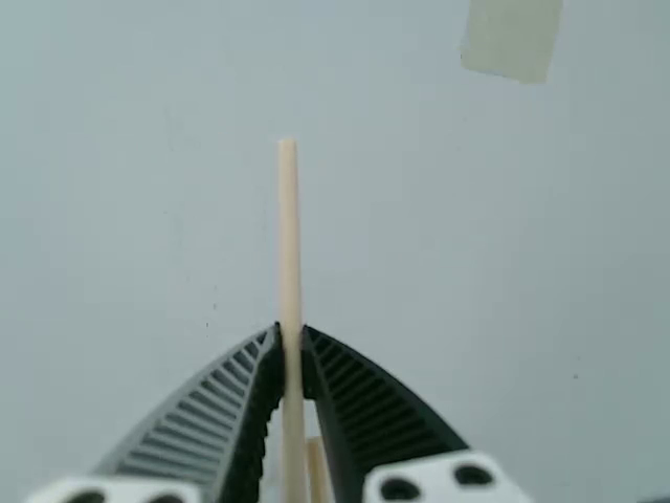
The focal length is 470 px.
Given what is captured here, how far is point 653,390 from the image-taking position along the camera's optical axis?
366 mm

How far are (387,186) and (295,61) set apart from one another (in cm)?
8.3

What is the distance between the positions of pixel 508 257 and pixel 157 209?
21.1 centimetres

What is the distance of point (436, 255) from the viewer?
0.292 metres

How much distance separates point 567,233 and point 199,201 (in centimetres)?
22.7

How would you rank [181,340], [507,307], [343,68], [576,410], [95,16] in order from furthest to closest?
[576,410] → [507,307] → [181,340] → [343,68] → [95,16]

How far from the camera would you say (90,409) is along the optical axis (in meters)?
0.277

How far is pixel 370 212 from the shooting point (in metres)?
0.273

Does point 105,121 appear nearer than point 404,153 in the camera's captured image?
Yes

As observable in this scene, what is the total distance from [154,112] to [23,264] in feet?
0.338

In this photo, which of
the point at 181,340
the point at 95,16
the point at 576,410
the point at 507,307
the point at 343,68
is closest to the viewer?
the point at 95,16

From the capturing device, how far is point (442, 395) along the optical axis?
1.084ft

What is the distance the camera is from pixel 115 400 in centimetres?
27.9

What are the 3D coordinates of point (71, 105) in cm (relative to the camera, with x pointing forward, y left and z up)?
(22.2, 12.3, 6.8)

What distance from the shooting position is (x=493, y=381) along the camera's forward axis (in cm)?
33.6

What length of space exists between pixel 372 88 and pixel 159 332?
0.179m

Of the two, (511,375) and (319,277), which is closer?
(319,277)

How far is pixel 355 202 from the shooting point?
269mm

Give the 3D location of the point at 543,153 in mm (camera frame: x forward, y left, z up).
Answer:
(278, -122, 58)

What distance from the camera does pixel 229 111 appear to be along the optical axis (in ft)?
0.781

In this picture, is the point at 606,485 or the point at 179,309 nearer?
the point at 179,309

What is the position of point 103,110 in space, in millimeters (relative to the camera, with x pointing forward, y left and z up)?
(225, 110, 67)

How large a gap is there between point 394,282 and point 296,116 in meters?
0.115
